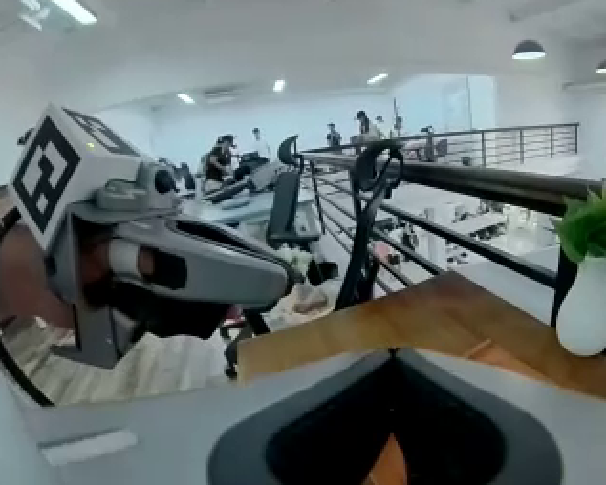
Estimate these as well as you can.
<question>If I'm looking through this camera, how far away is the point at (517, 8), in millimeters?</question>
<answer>3364</answer>
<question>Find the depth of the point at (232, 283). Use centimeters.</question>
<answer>17.6</answer>
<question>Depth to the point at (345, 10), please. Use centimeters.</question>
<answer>370.9</answer>
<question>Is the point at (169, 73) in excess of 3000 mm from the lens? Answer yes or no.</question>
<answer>Yes</answer>
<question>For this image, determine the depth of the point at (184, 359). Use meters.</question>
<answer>2.028</answer>
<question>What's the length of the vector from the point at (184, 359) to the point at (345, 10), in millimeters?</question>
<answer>4883</answer>
